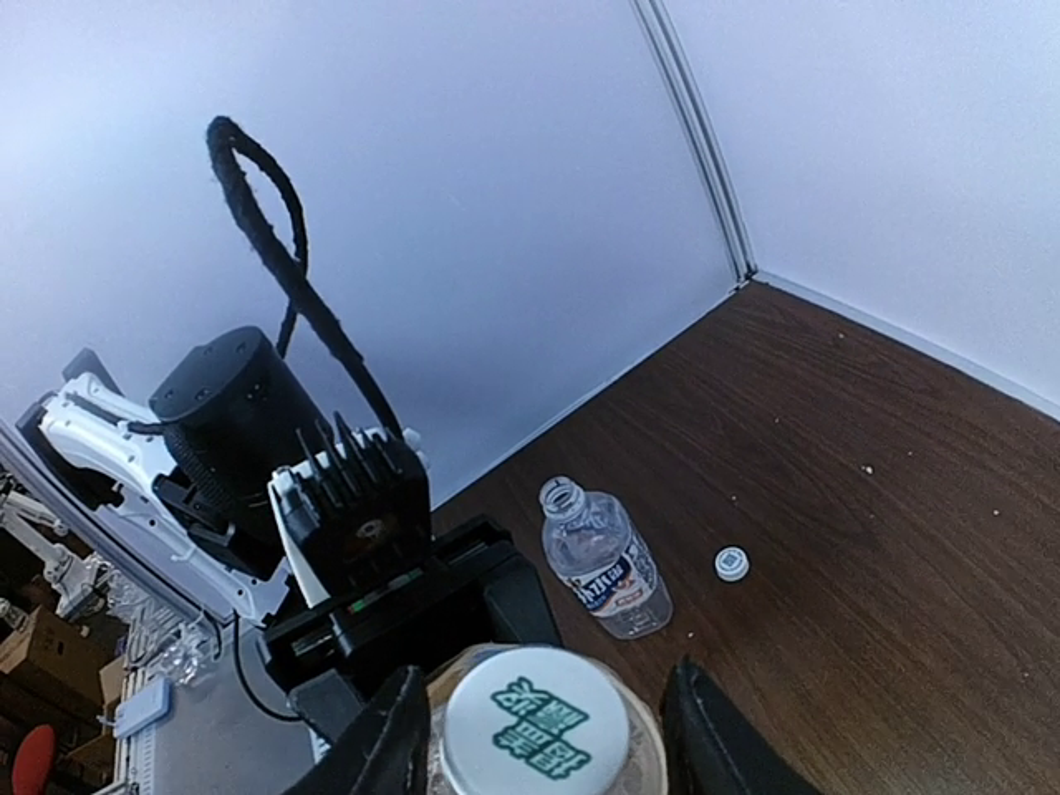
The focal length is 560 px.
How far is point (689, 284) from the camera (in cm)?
82.5
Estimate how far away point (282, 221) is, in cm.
56.5
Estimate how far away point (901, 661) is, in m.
0.344
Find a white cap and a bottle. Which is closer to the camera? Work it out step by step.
White cap: at (535, 719), depth: about 7.4 cm
Bottle: at (598, 554), depth: about 39.3 cm
Comparison: 7.4 < 39.3
Closer to the camera: white cap
